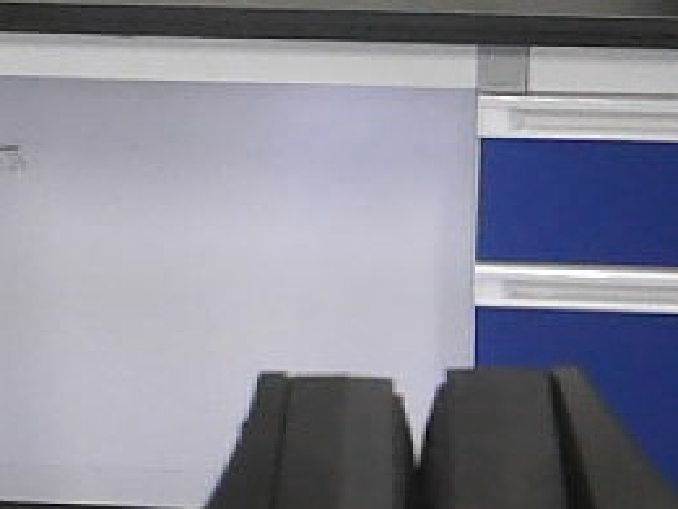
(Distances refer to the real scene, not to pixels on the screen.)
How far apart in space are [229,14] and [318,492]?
865mm

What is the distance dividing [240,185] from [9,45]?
451 millimetres

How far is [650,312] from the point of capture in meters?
1.017

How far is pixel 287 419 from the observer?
0.347 ft

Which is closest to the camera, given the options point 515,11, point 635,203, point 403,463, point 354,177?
point 403,463

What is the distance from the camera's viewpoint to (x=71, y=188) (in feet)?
4.662

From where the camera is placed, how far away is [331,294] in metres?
1.437

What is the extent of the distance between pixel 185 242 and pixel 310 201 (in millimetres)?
149

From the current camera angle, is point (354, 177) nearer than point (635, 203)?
No

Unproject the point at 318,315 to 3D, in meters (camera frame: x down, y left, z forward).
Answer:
(0.067, 0.022, 1.449)

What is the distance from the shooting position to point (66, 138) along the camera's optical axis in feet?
4.578

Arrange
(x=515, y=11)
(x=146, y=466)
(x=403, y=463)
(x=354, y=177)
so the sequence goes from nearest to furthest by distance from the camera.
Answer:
(x=403, y=463), (x=515, y=11), (x=354, y=177), (x=146, y=466)

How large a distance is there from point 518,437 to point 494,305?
0.934 m

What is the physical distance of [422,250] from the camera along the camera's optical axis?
1.400 m

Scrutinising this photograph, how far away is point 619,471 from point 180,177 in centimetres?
131.9

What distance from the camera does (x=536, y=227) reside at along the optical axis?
3.279 feet

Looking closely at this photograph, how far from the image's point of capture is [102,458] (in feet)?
5.145

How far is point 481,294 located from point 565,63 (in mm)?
205

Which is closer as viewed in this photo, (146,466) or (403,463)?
(403,463)

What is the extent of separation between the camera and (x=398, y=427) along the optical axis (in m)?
0.106

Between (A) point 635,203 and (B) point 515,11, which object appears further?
(A) point 635,203

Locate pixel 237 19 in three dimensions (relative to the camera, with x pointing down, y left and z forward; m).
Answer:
(-0.172, 0.074, 0.936)

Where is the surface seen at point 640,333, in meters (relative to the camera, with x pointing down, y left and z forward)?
(0.063, -0.240, 1.026)
